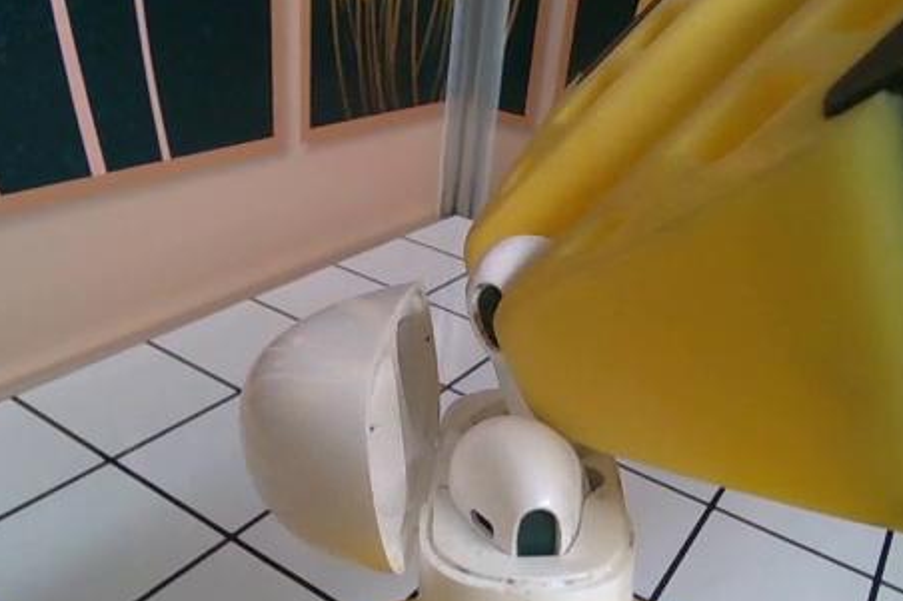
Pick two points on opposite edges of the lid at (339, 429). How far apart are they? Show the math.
Physical size ~ 2.5 cm
Edges: (339, 304), (339, 556)
Size in pixels = 556 - 304 = 252 px
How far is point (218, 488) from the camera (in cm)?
44.9
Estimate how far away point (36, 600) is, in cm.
36.7
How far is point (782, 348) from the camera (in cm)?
5.7
